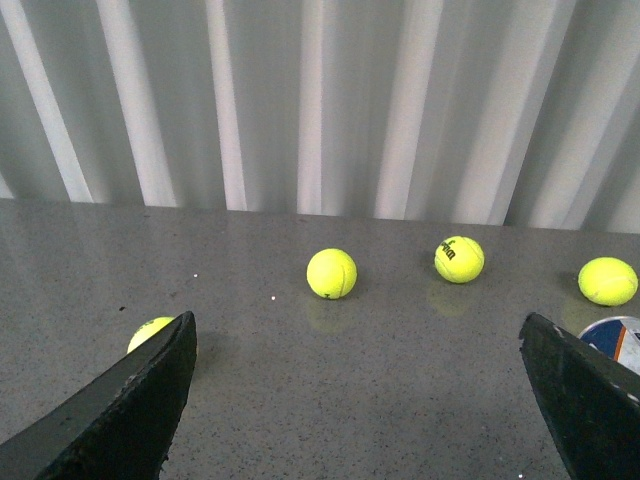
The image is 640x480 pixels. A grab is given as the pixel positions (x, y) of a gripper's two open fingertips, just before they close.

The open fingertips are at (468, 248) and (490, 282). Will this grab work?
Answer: No

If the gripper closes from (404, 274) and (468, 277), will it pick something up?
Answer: No

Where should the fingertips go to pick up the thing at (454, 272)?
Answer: [[427, 254], [489, 271]]

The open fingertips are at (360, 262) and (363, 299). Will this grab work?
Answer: No

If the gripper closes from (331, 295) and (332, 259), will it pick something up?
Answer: Yes

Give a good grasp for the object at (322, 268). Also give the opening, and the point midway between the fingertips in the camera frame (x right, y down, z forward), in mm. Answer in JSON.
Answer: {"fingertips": [[303, 272], [360, 276]], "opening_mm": 77, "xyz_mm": [16, 39, 543]}

